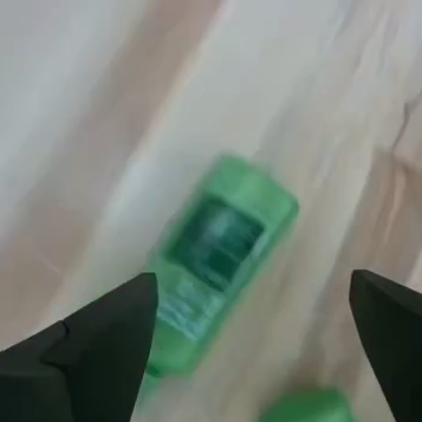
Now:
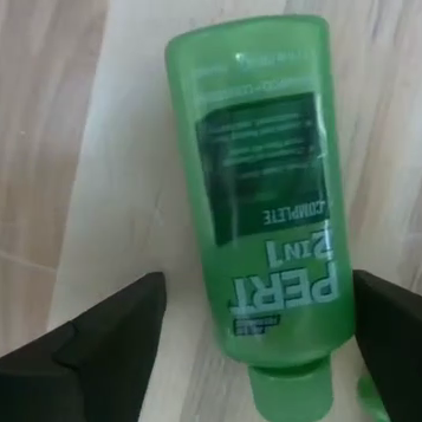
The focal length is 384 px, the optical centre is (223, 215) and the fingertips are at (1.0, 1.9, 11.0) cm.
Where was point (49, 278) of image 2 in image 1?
[58, 278]
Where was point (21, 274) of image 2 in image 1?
[42, 270]
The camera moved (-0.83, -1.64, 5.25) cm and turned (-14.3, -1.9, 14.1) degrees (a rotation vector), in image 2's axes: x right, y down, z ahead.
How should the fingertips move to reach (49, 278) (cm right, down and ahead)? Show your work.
Match in image 1: (58, 278)
Lens distortion: small
Corrected for the turn = (58, 278) rotated by (14.3, 1.9, -14.1) degrees = (84, 218)
Parallax in y = 218 - 278 = -60 px
Pixels from centre = 218 - 215 = 3 px
Depth = (focal length * move down - pixels from centre * move ahead) / parallax = (384 * (-1.64) - 3 * 5.25) / (-60) = (-629.76 - 15.75) / (-60) = -645.51 / (-60) = 10.8 cm
Right of the camera = (x - centre x) * depth / focal length = (49 - 223) * 10.8 / 384 = -4.9 cm
Down from the camera = (y - centre y) * depth / focal length = (278 - 215) * 10.8 / 384 = 1.8 cm
Offset = (right, down, depth) - fingertips = (-4.9, 1.8, 10.8) - (1.0, 1.9, 11.0) = (-5.9, -0.1, -0.2) cm
Between the fingers? no
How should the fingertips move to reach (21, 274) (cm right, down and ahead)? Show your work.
Match in image 1: (42, 270)
Lens distortion: small
Corrected for the turn = (42, 270) rotated by (14.3, 1.9, -14.1) degrees = (67, 214)
Parallax in y = 214 - 274 = -60 px
Pixels from centre = 214 - 215 = -1 px
Depth = (focal length * move down - pixels from centre * move ahead) / parallax = (384 * (-1.64) - (-1) * 5.25) / (-60) = (-629.76 - (-5.25)) / (-60) = -624.51 / (-60) = 10.4 cm
Right of the camera = (x - centre x) * depth / focal length = (21 - 223) * 10.4 / 384 = -5.5 cm
Down from the camera = (y - centre y) * depth / focal length = (274 - 215) * 10.4 / 384 = 1.6 cm
Offset = (right, down, depth) - fingertips = (-5.5, 1.6, 10.4) - (1.0, 1.9, 11.0) = (-6.5, -0.3, -0.6) cm
Between the fingers? no
